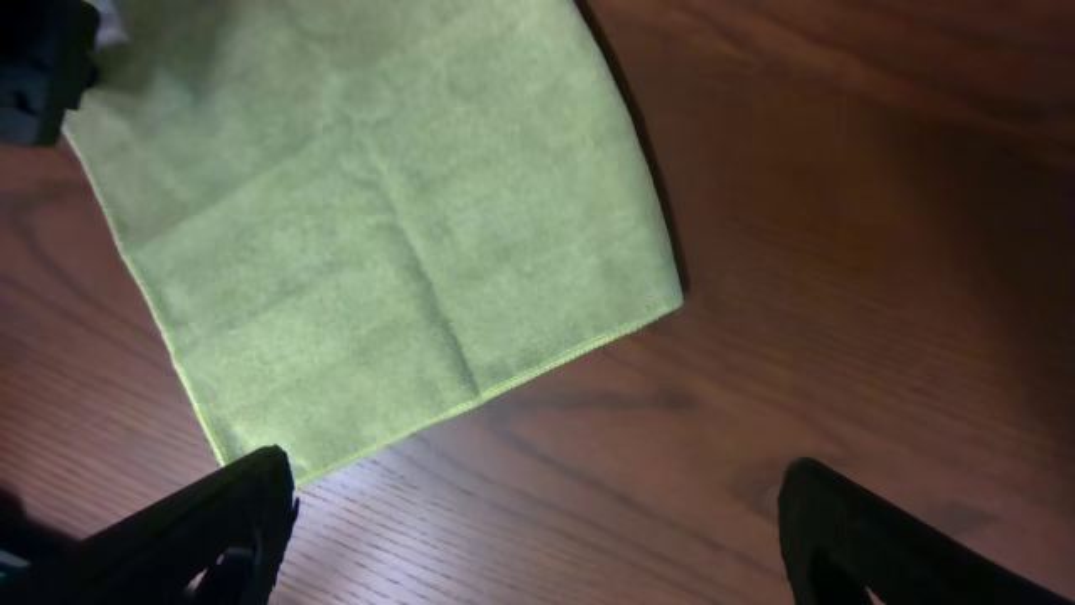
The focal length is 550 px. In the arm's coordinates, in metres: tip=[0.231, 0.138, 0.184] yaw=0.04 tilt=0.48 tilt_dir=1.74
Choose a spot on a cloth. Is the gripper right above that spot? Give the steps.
Cloth: pixel (363, 160)
Where the gripper would land: (558, 385)
Gap right in the picture ≈ -0.108 m
Gap up in the picture ≈ 0.121 m
Picture right, in the arm's axes = (cos(yaw), sin(yaw)) = (cos(0.04), sin(0.04)) = (0.999, 0.040)
Picture up, in the arm's axes = (-sin(yaw), cos(yaw)) = (-0.040, 0.999)
Move = gap right * picture right + gap up * picture up = -0.108 * (0.999, 0.040) + 0.121 * (-0.040, 0.999) = (-0.113, 0.117) m
Target = tip + move = (0.231, 0.138) + (-0.113, 0.117) = (0.118, 0.255) m
Distance to move = sqrt((-0.113)^2 + 0.117^2) = 0.163 m
Lined up (within 0.02 m)? 0.163 >= 0.02, so no
